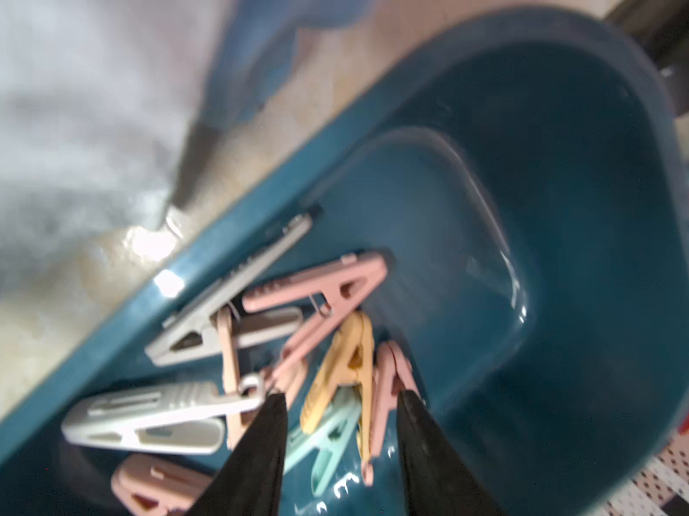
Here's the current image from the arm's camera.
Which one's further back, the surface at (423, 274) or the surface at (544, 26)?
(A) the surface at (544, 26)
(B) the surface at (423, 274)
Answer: (B) the surface at (423, 274)
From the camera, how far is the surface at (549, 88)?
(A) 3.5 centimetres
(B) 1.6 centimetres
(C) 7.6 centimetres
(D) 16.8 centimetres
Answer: (C) 7.6 centimetres
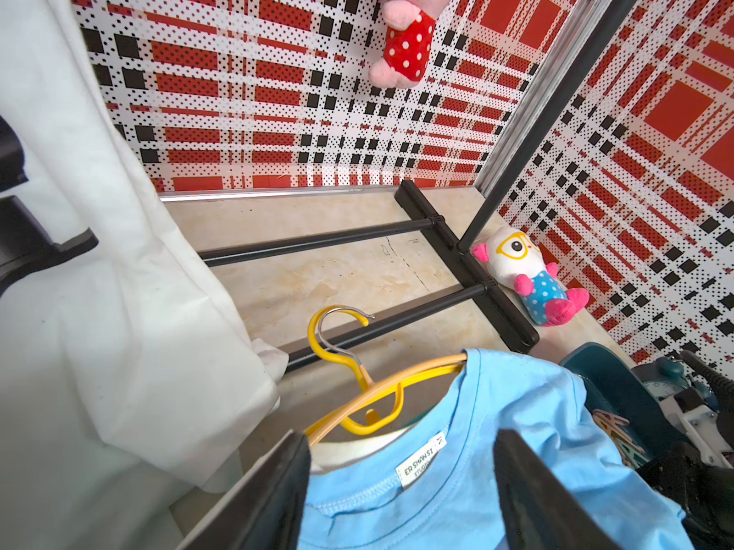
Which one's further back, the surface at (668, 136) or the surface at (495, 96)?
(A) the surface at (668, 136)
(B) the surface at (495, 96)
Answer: (B) the surface at (495, 96)
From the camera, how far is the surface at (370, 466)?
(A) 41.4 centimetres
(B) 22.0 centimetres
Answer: (B) 22.0 centimetres
